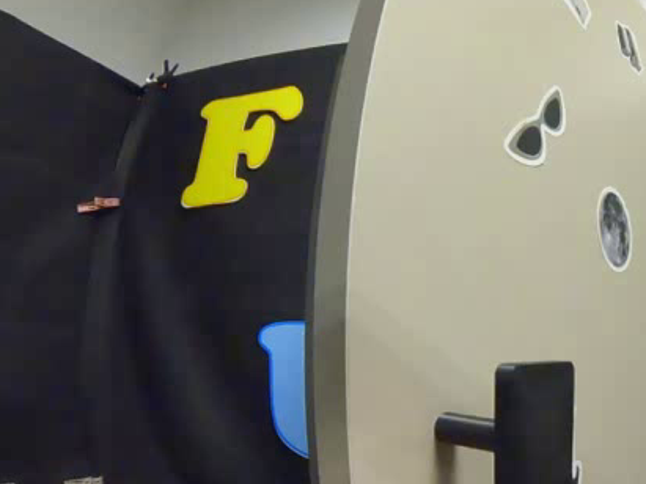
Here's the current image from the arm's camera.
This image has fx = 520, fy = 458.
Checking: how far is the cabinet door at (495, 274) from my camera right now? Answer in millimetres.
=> 167
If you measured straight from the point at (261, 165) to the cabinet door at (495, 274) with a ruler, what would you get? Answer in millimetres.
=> 920
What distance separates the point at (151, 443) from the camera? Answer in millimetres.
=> 982
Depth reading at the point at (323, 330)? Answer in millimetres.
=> 131
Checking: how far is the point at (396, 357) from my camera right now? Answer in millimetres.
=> 134
